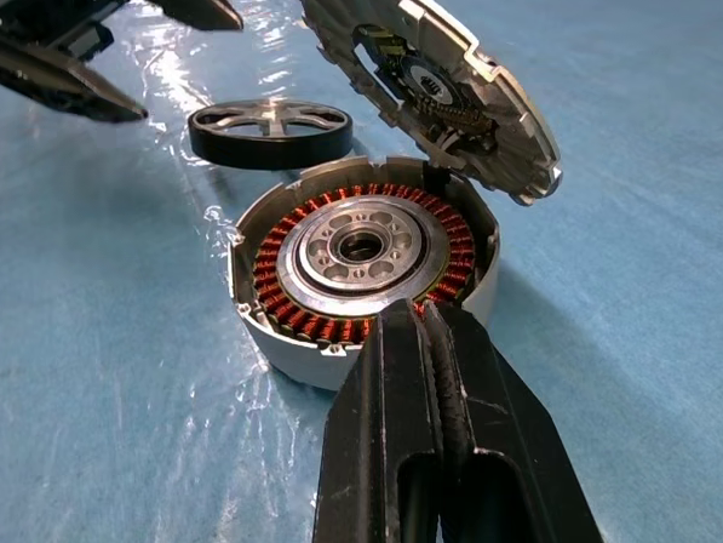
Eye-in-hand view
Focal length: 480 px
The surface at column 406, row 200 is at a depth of 7 inches.
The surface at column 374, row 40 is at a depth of 5 inches.
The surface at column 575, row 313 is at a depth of 7 inches.
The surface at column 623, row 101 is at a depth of 11 inches.
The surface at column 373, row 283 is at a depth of 6 inches.
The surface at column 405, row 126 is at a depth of 6 inches.
